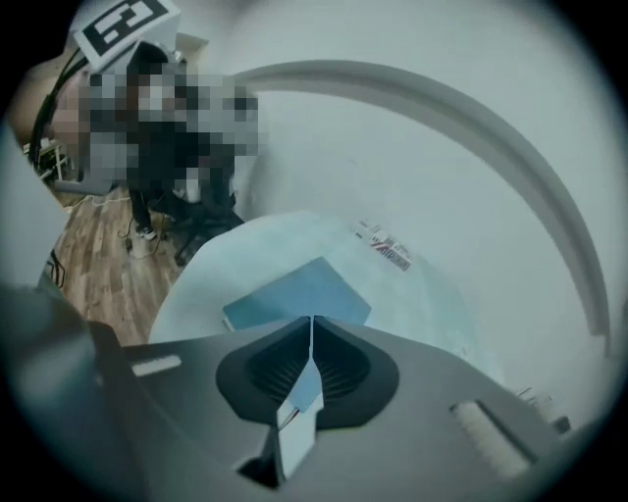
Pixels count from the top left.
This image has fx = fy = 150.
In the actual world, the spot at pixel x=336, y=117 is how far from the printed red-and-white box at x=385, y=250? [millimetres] 823
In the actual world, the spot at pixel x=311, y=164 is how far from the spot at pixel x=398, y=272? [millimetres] 816
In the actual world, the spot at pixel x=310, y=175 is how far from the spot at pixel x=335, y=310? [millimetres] 894
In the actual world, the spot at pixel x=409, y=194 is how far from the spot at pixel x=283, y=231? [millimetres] 658
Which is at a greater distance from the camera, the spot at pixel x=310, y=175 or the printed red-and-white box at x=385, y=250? spot at pixel x=310, y=175
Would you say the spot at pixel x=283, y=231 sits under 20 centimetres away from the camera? No
